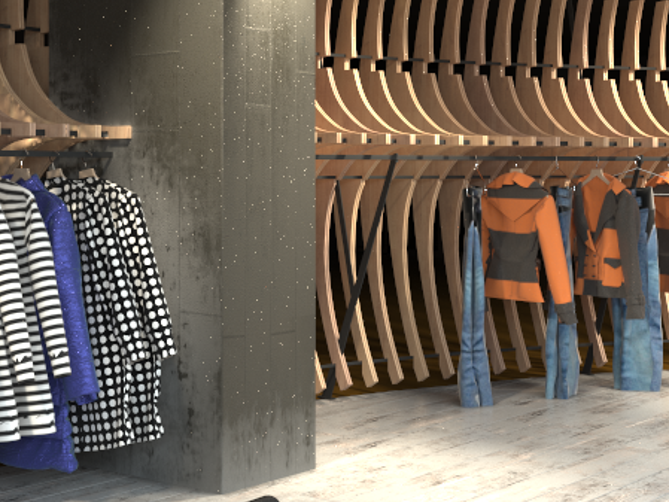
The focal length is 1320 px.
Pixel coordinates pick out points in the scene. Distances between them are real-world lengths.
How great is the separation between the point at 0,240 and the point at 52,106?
4.21ft

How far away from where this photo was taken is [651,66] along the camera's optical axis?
916cm

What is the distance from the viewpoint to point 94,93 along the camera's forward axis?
597cm

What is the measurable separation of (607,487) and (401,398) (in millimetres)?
2297

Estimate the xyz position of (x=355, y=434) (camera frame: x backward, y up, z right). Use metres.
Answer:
(-6.89, -0.93, 0.10)

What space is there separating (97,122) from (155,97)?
391mm

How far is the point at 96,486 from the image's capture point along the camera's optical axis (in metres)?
5.72

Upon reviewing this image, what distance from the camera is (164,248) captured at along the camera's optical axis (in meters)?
5.74

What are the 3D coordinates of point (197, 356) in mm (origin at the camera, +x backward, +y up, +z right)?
(-5651, -447, -585)

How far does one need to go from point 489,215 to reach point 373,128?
91cm

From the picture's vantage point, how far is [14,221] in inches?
206

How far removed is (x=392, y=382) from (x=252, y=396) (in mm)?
2436

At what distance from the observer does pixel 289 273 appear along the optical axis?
19.3ft

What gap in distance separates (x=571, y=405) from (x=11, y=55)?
3755 millimetres

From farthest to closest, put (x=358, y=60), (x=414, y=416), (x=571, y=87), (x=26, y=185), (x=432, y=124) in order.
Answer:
(x=358, y=60) → (x=571, y=87) → (x=432, y=124) → (x=414, y=416) → (x=26, y=185)

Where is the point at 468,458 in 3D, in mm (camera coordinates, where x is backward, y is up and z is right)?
(-6361, -969, 627)

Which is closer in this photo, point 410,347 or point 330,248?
point 410,347

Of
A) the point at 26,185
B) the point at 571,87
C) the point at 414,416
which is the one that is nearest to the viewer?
the point at 26,185

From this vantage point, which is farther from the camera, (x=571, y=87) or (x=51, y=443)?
(x=571, y=87)

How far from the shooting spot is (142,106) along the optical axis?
5790 mm

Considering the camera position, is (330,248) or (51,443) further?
(330,248)

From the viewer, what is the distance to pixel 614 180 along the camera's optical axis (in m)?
8.01

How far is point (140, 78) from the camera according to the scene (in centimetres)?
579
